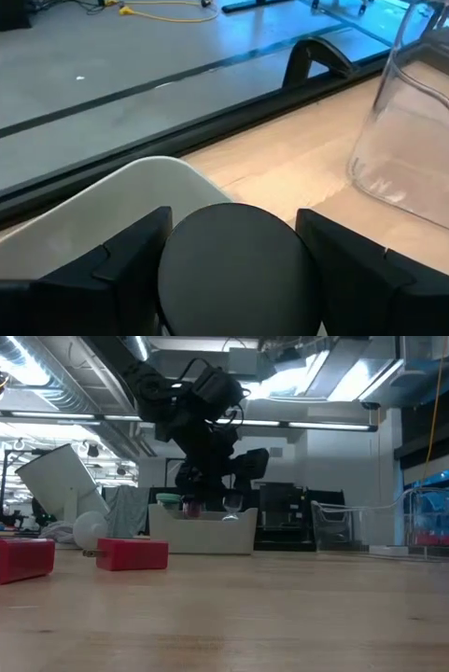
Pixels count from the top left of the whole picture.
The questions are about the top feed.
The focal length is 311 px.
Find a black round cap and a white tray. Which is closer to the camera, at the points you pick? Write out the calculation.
Black round cap: pixel (229, 278), depth ≈ 7.7 cm
White tray: pixel (134, 183), depth ≈ 16.1 cm
Comparison: 7.7 < 16.1
Closer to the camera: black round cap
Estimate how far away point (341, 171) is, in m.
0.277
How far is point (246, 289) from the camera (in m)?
0.076
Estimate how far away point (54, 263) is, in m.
0.156
